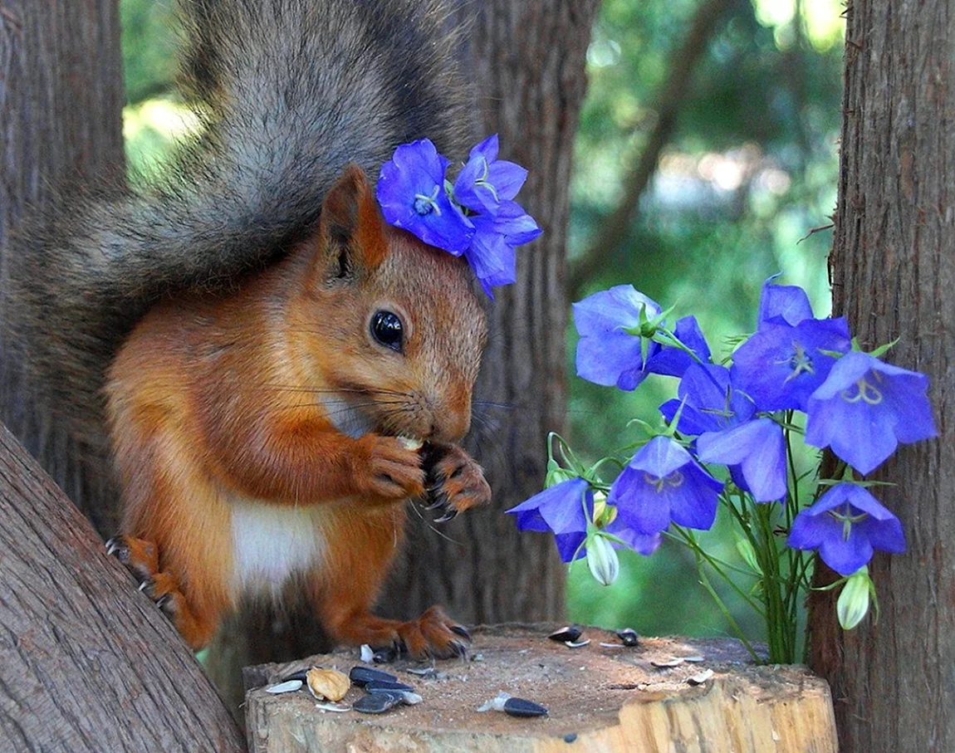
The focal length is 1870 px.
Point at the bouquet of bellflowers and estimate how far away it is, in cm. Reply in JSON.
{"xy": [737, 455], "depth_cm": 48.1}
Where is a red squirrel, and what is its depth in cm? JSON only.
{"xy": [297, 426], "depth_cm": 57.6}
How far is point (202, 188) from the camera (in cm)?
59.3
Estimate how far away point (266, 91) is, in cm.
59.5
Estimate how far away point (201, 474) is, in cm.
58.8
